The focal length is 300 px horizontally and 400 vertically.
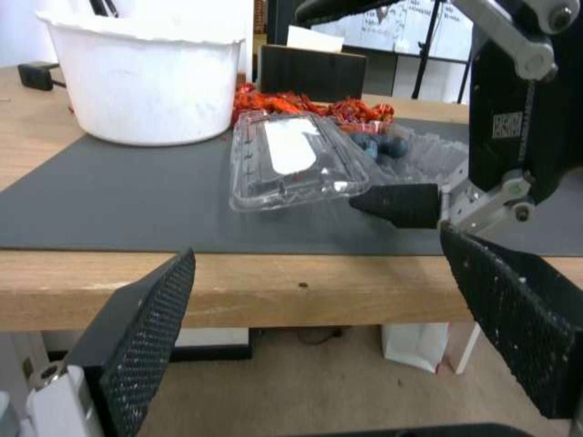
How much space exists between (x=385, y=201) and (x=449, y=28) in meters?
2.879

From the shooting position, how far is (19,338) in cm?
78.4

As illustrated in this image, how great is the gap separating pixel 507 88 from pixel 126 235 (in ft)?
0.741

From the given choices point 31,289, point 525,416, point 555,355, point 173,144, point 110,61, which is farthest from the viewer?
point 525,416

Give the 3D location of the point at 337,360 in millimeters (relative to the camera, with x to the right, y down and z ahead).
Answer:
(179, 404, 1137)

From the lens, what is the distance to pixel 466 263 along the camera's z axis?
0.104 meters

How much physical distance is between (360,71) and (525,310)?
631 mm

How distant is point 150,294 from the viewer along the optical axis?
8.7 centimetres

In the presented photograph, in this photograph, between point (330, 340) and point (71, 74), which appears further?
point (330, 340)

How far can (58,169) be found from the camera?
0.267 m

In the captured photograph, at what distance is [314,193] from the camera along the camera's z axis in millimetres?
227

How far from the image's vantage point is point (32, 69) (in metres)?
0.484

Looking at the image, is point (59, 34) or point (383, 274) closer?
point (383, 274)

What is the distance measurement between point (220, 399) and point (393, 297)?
93.3 centimetres

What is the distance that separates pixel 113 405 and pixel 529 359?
4.05 inches

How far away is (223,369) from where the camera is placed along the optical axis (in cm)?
105.9

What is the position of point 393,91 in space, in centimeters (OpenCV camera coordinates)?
(96.2, -90.6, 275.5)

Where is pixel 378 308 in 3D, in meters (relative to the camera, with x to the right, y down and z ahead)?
(0.057, 0.043, 0.194)

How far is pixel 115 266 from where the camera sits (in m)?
0.180

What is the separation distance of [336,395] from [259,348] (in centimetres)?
31.5

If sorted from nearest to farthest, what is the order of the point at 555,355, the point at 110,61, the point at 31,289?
1. the point at 555,355
2. the point at 31,289
3. the point at 110,61

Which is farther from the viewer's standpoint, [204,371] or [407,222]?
[204,371]

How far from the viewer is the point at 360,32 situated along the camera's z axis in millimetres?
2338
